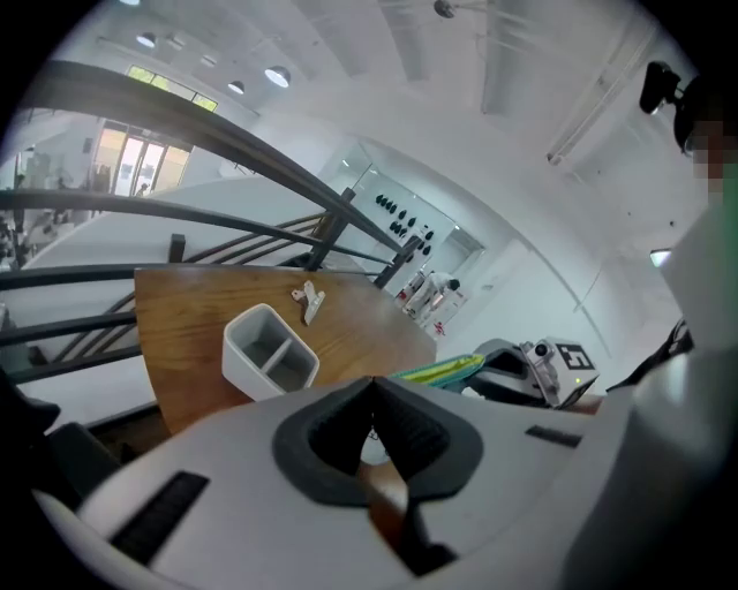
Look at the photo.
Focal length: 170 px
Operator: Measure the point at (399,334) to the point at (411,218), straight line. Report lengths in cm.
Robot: I'd say 402.8 cm.
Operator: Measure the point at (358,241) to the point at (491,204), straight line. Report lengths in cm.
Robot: I'd say 329.8 cm.
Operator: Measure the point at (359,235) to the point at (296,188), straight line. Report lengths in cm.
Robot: I'd say 416.0 cm.
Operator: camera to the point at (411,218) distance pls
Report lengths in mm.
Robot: 4059 mm from the camera.
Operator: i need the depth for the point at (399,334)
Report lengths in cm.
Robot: Somewhere near 69.0 cm.
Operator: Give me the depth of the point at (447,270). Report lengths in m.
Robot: Estimated at 5.155 m.
